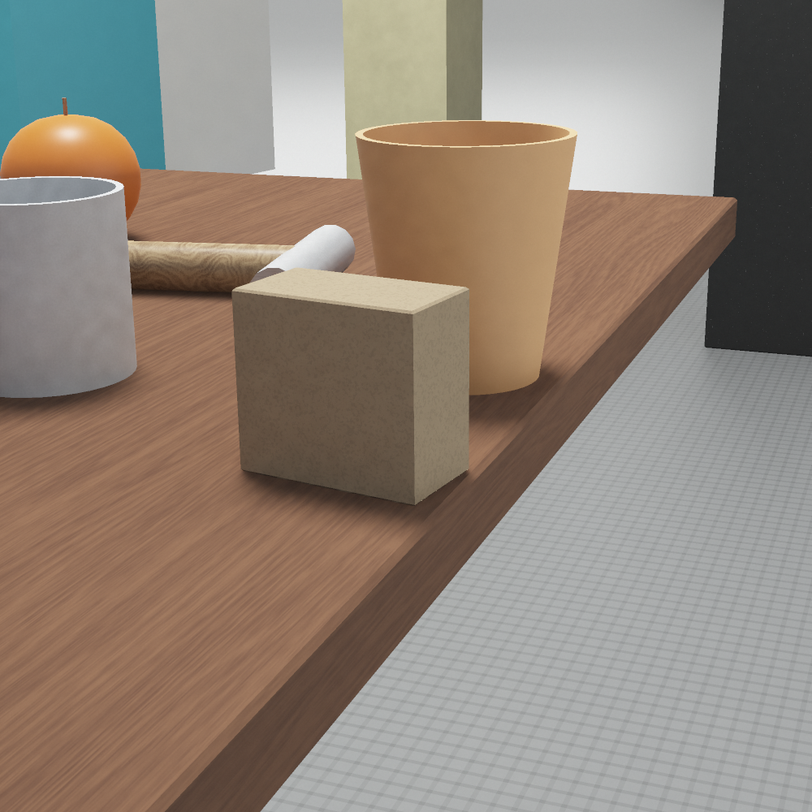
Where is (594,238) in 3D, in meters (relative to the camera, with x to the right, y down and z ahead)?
(0.115, -0.102, 0.840)

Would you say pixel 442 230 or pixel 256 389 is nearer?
pixel 256 389

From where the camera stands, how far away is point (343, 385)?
1.421 ft

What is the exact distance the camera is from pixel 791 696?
1740mm

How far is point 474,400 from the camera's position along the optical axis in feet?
1.757

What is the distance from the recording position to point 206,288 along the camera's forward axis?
2.313 feet

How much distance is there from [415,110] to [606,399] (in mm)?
722

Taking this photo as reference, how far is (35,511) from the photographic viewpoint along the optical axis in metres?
0.432

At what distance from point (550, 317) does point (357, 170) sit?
2.342 m

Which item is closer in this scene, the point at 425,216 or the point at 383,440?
the point at 383,440

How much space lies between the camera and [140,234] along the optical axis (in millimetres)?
869

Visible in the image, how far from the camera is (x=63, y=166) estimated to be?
0.796 m

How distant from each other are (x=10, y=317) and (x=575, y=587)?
1.593 m

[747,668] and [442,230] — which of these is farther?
[747,668]

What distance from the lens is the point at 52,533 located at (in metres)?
0.415

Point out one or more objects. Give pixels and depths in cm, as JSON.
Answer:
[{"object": "mug", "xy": [63, 287], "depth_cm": 53.6}, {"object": "box", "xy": [353, 382], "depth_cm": 43.1}]

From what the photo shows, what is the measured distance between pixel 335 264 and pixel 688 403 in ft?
7.404

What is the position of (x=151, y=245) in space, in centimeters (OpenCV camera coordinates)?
(-13.0, -8.2, 70.8)
